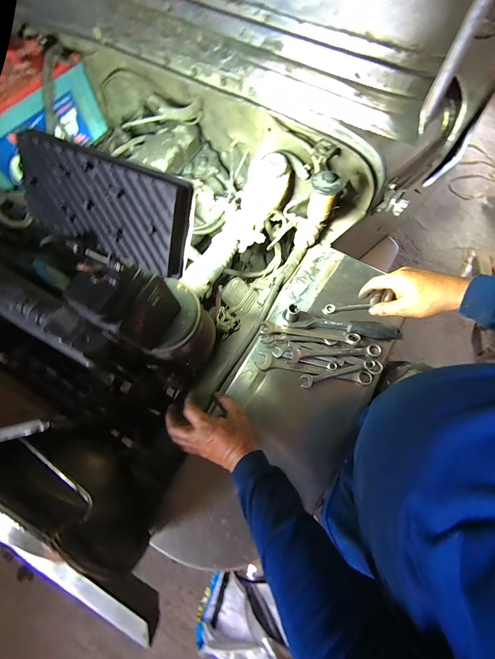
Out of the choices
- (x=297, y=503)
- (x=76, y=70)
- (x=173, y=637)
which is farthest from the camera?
(x=173, y=637)

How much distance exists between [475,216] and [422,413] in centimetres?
202.9

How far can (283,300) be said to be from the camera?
1.972 feet

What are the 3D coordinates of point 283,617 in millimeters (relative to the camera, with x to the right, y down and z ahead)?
(38, 305, 285)

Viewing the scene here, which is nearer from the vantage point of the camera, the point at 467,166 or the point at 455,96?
the point at 455,96

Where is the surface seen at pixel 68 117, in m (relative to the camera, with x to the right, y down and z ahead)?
(-0.487, -0.578, 0.735)

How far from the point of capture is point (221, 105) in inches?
28.18

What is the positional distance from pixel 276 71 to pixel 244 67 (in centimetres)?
7.1

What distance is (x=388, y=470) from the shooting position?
267 millimetres

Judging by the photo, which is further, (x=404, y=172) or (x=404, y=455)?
(x=404, y=172)

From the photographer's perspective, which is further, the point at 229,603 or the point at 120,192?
the point at 229,603

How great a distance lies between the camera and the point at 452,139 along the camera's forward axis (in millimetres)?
647

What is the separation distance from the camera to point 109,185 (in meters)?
0.27

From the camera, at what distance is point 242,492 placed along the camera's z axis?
0.38m

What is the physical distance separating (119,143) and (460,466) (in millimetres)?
980

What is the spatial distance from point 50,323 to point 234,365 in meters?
0.33

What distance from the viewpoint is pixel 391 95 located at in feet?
1.50

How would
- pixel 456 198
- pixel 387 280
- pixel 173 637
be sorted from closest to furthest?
pixel 387 280
pixel 173 637
pixel 456 198

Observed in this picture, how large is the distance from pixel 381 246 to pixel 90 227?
1173mm

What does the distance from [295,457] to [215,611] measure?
0.74 metres

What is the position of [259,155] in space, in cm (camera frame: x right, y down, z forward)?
(2.8, -38.9, 60.1)

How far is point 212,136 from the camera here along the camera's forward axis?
810mm

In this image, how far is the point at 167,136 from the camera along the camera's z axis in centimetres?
72.7
